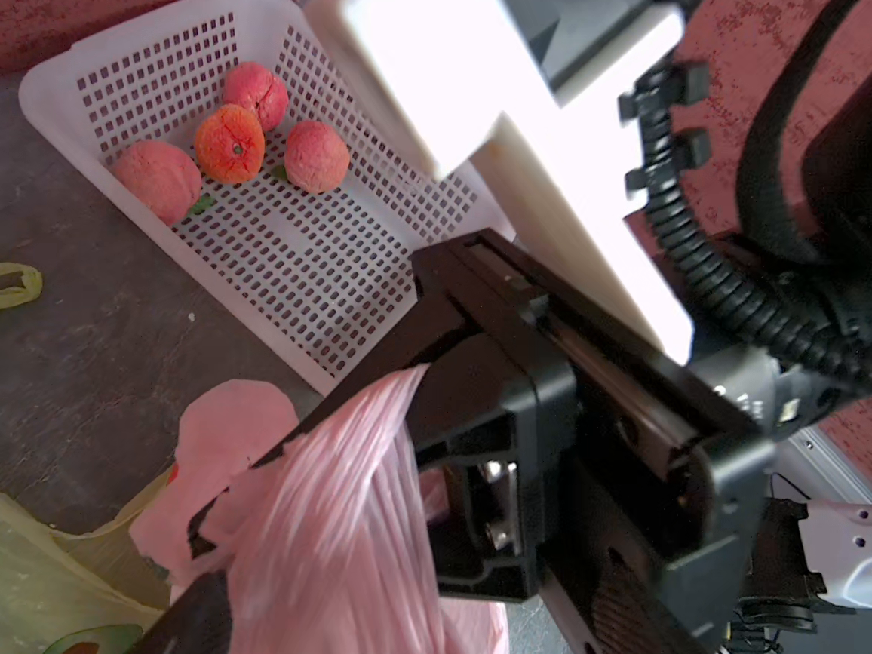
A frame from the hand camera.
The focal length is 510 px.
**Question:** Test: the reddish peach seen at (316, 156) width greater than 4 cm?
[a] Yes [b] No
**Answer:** [a]

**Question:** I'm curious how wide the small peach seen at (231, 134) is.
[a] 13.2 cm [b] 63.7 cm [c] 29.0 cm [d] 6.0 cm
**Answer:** [d]

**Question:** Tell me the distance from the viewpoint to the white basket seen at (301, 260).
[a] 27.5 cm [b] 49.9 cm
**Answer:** [b]

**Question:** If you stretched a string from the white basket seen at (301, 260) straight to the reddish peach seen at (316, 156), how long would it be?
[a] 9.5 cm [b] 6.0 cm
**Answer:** [a]

